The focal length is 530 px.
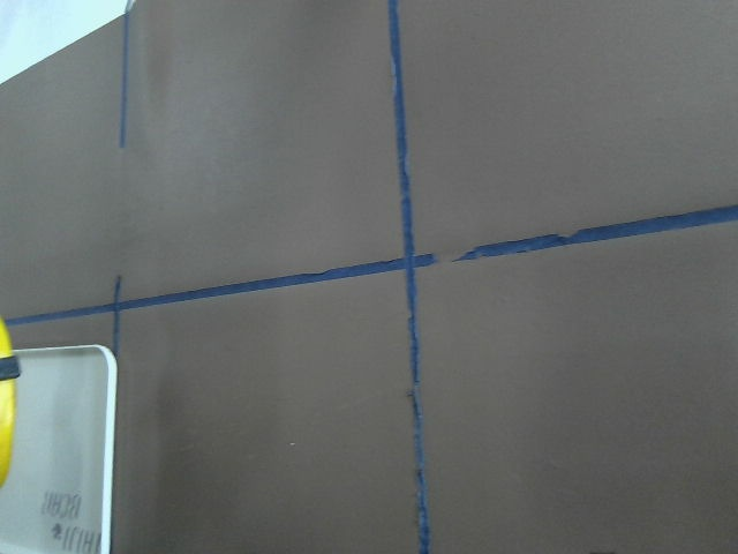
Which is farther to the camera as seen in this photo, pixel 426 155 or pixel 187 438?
pixel 187 438

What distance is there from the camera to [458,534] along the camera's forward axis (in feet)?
1.37

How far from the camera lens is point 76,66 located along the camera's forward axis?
769 mm

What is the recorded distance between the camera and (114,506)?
0.62 m

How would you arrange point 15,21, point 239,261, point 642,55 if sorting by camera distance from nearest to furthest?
point 642,55 < point 239,261 < point 15,21

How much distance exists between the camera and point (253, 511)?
51.9 centimetres

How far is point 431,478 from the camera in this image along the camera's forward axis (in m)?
0.43

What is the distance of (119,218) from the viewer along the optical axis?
0.68 meters

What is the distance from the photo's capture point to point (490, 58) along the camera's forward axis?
17.71 inches

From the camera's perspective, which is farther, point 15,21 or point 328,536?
point 15,21

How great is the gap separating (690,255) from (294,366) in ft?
1.13

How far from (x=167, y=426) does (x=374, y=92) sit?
418mm

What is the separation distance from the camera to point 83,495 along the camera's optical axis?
64.7 cm

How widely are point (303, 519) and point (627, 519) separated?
27.5 centimetres

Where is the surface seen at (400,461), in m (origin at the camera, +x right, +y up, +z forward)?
(0.026, -0.156, 0.449)

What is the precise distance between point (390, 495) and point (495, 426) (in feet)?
0.37

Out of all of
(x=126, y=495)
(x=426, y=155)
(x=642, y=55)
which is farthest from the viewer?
(x=126, y=495)

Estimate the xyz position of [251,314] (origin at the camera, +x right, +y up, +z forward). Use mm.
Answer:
(-122, -41, 549)

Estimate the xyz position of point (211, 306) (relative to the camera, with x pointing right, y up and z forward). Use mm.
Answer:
(-172, -34, 579)

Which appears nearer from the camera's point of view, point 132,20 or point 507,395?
point 507,395

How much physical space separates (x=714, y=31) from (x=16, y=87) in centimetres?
95.1

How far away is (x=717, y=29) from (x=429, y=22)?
0.748 feet

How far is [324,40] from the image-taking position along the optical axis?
542mm
